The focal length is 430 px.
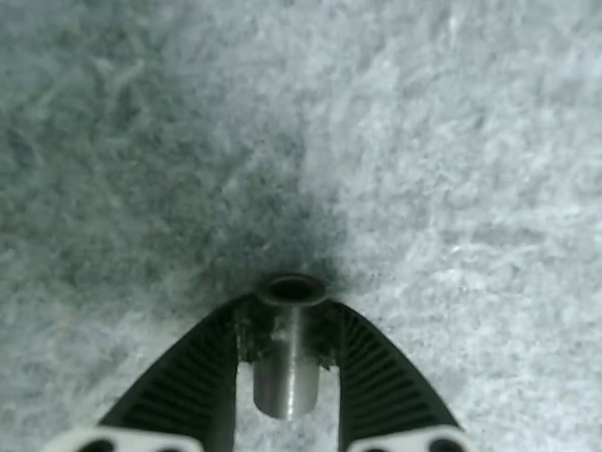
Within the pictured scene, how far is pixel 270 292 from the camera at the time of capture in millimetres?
105

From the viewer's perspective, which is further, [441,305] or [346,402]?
[441,305]

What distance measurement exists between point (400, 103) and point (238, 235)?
0.054 meters

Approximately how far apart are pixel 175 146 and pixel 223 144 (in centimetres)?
1.2

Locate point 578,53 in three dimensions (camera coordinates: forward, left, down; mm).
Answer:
(104, -68, -42)

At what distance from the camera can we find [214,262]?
117 mm

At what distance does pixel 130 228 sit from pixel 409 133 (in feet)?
0.254

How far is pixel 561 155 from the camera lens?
0.109m

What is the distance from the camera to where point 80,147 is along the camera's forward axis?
11.3cm

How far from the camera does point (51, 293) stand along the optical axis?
121 millimetres

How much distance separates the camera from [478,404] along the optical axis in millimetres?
122

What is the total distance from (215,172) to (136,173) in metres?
0.021

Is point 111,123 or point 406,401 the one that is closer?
point 406,401

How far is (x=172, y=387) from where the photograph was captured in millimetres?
86

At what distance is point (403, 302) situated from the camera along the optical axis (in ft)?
0.386

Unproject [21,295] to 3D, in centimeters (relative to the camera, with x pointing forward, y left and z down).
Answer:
(12.1, 7.7, 1.9)

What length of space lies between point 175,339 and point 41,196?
52 mm

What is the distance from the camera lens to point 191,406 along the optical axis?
86 millimetres

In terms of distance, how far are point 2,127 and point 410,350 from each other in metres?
0.124

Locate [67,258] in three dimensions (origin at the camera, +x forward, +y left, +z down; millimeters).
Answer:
(119, 63, 9)
